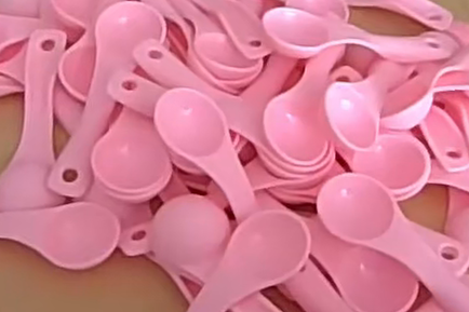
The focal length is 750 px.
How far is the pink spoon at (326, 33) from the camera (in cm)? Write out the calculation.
Opposite edges: (261, 24), (451, 56)
True size parallel to the image plane ≈ 10.5 cm
Size in pixels = sqrt((451 - 261)^2 + (56 - 24)^2) = 193 px
Depth = focal length * true size / size in pixels = 750 * 10.5 / 193 = 40.8 cm
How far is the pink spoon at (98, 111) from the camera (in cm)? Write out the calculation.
Opposite edges: (145, 3), (51, 189)
True size parallel to the image plane ≈ 10.6 cm
Size in pixels = sqrt((145 - 51)^2 + (189 - 3)^2) = 208 px
Depth = focal length * true size / size in pixels = 750 * 10.6 / 208 = 38.2 cm
